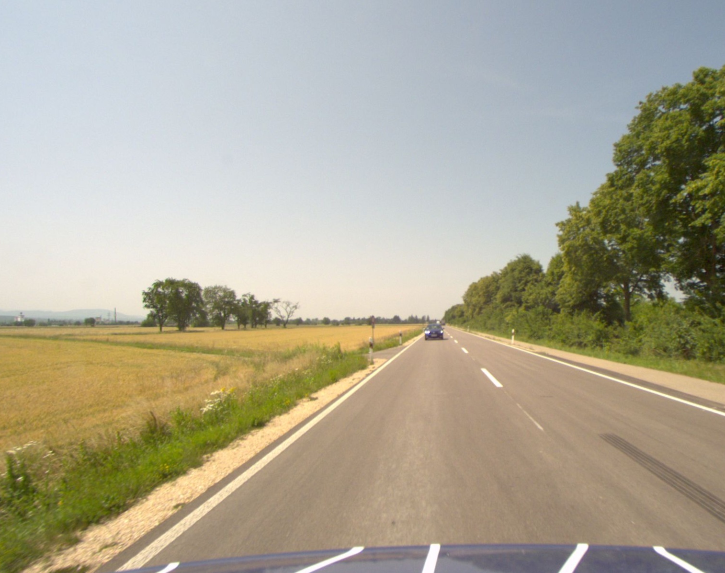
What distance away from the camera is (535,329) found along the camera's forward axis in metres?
38.3

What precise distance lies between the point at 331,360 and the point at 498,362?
7040mm

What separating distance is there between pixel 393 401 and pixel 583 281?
95.7ft

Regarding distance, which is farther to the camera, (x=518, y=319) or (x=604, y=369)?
(x=518, y=319)

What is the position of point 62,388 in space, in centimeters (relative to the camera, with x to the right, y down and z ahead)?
(-1071, 383, 1784)

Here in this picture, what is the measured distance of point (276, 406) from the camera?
958 cm

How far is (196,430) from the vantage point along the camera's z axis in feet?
25.6

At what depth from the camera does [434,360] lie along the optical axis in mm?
18577

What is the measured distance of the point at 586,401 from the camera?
27.2 feet

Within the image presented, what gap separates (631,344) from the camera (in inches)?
791

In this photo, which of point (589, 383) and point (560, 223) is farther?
point (560, 223)

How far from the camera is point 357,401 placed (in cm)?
948

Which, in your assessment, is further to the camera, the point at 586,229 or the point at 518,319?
the point at 518,319

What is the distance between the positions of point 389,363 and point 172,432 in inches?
428

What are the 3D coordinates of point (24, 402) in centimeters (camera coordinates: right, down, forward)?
(-1024, 370, 1529)

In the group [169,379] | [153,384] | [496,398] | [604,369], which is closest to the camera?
[496,398]

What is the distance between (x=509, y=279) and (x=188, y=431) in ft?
221

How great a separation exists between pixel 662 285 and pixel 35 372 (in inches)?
1550

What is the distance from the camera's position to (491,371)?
13775mm

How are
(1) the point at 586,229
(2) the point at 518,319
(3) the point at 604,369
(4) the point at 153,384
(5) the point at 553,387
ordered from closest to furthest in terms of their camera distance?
(5) the point at 553,387 < (3) the point at 604,369 < (4) the point at 153,384 < (1) the point at 586,229 < (2) the point at 518,319

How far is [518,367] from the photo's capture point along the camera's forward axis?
14762 mm

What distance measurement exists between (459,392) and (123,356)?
1141 inches

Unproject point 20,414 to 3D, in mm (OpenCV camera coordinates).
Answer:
(-9004, 3533, 13270)
